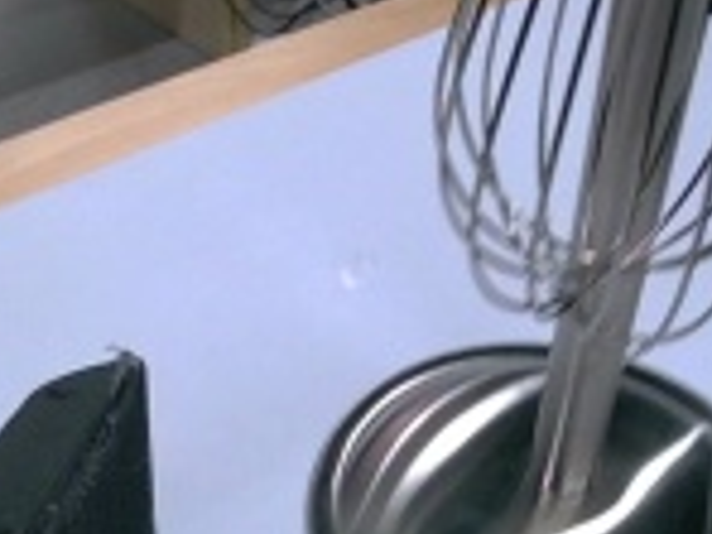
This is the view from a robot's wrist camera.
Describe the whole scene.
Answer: A wire whisk and an upright metal bar are on the right, above a shiny round metal container. They are over a pale bluish tabletop with a wooden edge, and some dark cables are visible beyond it. A dark piece, probably a gripper finger, is in the lower left corner.
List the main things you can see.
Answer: Whisk, round metal container, metal bar, tabletop, dark gripper finger, cables
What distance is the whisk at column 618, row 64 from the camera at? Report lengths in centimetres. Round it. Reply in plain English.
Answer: 22 cm from the camera.
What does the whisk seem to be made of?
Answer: Shiny metal wire
